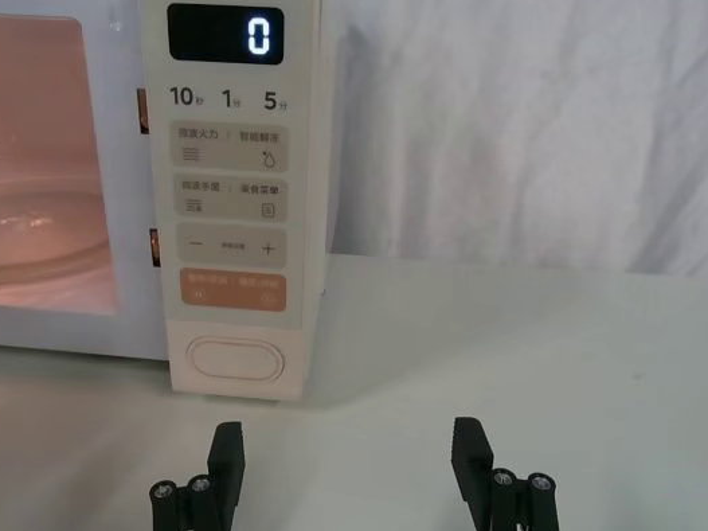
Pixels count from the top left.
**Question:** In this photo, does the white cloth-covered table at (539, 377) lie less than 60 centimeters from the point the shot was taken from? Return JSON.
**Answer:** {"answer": true}

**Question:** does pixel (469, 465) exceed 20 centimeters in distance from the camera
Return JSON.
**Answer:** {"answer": false}

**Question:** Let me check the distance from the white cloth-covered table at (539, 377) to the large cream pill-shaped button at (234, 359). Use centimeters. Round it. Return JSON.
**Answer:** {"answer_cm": 22}

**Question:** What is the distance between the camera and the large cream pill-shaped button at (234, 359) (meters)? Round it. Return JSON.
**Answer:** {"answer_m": 0.31}

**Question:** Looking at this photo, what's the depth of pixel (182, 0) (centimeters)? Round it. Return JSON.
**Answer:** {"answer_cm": 22}

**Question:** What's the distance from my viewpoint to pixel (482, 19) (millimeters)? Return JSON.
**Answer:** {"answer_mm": 534}

